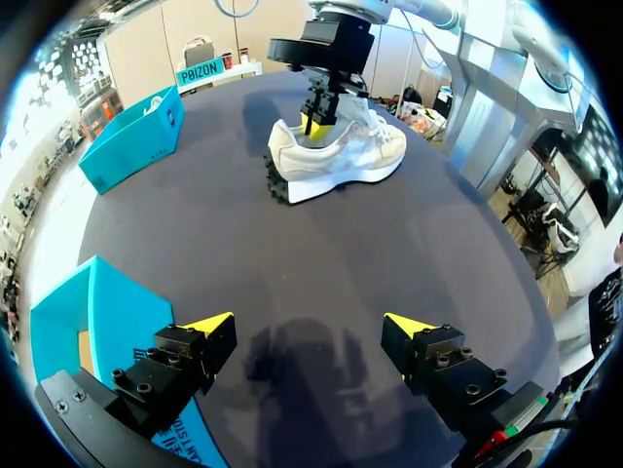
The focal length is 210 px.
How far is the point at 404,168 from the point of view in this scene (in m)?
0.379

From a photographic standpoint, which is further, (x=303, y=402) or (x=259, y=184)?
(x=259, y=184)

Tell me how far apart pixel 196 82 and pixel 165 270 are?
1.765m

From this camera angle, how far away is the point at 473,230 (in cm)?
30.0

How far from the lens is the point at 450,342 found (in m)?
0.059

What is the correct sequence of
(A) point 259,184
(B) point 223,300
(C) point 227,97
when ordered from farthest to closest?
(C) point 227,97, (A) point 259,184, (B) point 223,300

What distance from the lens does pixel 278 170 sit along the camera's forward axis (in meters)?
0.270

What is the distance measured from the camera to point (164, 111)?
36.2cm

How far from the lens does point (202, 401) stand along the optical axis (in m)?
0.166

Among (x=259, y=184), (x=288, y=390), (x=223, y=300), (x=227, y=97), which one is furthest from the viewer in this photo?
(x=227, y=97)

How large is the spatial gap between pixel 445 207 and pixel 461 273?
135 millimetres

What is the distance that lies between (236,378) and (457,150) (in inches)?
36.09

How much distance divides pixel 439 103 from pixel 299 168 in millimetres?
2687

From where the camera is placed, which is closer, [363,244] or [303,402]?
[303,402]

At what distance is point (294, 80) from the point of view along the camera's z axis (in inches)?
28.56

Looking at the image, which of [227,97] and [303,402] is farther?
[227,97]

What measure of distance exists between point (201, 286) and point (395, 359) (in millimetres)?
252

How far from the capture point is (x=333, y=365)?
201mm

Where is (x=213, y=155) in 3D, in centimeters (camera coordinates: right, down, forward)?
(-21.8, -18.8, 40.4)

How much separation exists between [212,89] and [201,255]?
96.2 cm

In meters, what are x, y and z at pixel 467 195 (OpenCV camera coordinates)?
(0.348, -0.095, 0.349)

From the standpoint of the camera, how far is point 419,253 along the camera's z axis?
0.276 meters

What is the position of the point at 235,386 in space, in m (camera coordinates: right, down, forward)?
(-0.087, 0.172, 0.183)
